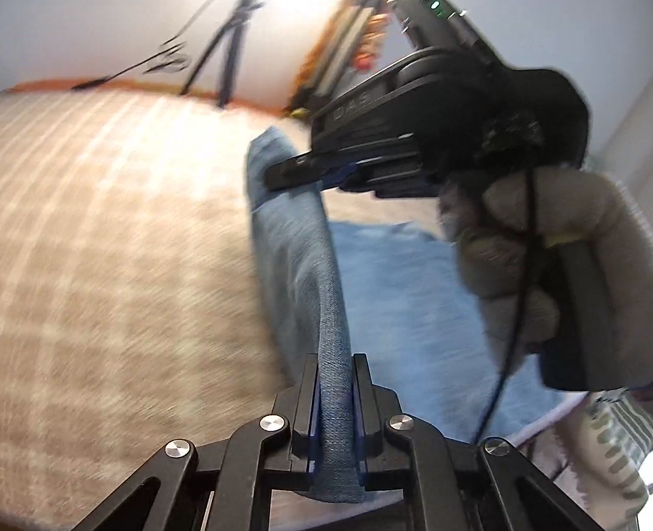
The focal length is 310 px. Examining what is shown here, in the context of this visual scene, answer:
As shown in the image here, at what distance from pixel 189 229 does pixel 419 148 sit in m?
0.18

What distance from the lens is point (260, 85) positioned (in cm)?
50.3

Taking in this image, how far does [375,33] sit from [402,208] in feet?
1.03

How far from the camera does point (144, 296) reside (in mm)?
164

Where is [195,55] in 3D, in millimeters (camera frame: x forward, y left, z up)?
(400, 223, 358)

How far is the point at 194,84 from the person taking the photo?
411 mm

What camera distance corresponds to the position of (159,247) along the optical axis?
0.20 meters

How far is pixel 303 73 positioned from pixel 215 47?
0.17 m

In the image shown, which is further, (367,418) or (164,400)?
(164,400)

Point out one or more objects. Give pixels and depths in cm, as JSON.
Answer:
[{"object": "pants", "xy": [393, 291], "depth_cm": 27.3}, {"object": "beige checked bedspread", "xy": [91, 231], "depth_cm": 17.8}]

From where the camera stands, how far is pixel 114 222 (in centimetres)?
19.3

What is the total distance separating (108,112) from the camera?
29.1 cm

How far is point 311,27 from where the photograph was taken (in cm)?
43.5

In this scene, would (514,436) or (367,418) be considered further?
(514,436)

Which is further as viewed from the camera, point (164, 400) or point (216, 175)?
point (216, 175)

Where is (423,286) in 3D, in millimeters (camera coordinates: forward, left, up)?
(293, -95, -20)

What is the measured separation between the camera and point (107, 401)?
11.3cm

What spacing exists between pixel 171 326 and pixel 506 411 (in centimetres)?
28.0
